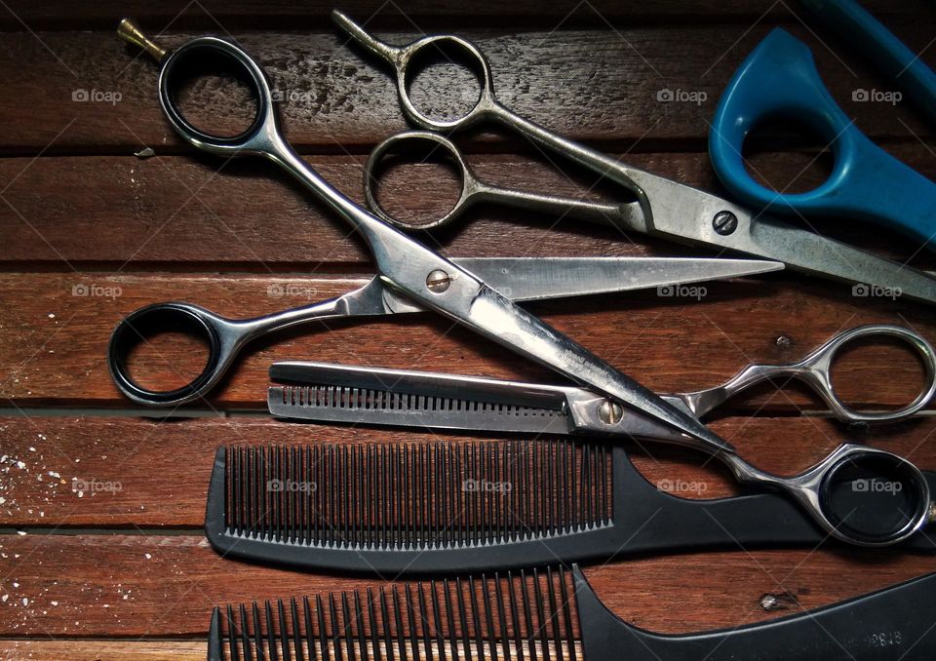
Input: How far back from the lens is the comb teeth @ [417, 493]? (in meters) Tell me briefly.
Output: About 0.282 m.
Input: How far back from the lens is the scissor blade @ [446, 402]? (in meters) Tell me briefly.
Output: Estimated at 0.282 m.
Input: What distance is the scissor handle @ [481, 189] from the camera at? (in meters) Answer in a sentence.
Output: It's roughly 0.280 m from the lens.
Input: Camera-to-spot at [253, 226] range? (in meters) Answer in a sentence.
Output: The camera is 0.291 m from the spot at [253, 226].
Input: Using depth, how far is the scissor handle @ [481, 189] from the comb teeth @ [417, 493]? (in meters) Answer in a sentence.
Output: It's about 0.076 m.
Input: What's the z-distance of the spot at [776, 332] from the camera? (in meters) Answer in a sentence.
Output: It's roughly 0.288 m from the lens.
